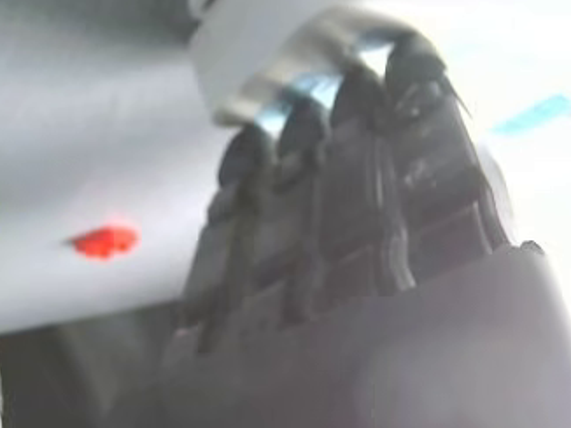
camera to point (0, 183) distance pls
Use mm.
About 291 mm.
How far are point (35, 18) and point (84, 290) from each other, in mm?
About 541 mm.
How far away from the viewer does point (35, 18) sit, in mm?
About 175 mm.
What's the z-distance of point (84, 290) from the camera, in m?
About 0.667 m.
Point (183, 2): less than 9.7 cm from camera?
No.
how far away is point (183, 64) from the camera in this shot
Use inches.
About 9.2 in.
